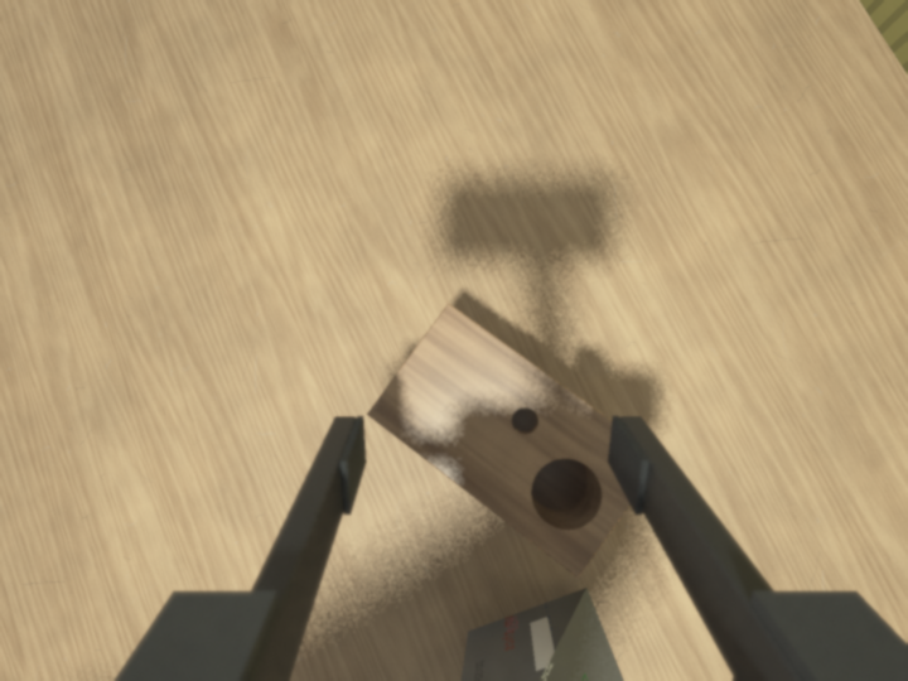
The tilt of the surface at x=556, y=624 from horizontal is 90 degrees.
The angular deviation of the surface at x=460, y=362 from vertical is 90 degrees.
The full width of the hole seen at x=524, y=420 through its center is 1.1 centimetres.
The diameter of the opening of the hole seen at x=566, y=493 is 2.7 centimetres.
